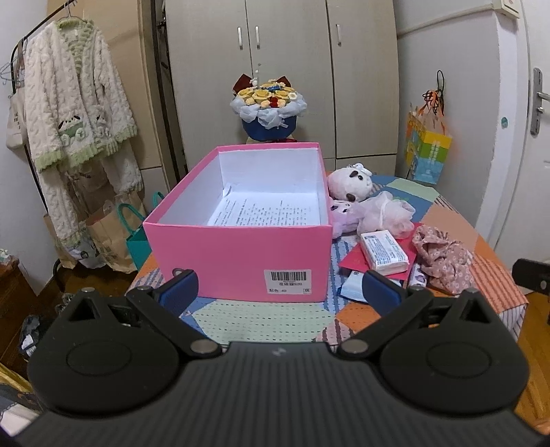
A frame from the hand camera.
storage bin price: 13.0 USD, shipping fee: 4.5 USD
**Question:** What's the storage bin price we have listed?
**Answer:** The storage bin is listed at 13.0 USD.

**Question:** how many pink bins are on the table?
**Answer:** Just one.

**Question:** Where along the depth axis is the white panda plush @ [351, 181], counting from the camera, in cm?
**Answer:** 43.8 centimetres.

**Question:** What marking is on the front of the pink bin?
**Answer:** It has a white label with a black barcode on it.

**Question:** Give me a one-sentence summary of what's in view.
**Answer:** A pink bin with a white interior sits on a table next to plush toys and other small items, with black gripper jaws in the foreground and cabinets behind.

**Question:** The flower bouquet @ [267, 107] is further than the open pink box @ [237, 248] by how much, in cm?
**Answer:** 55.3 centimetres.

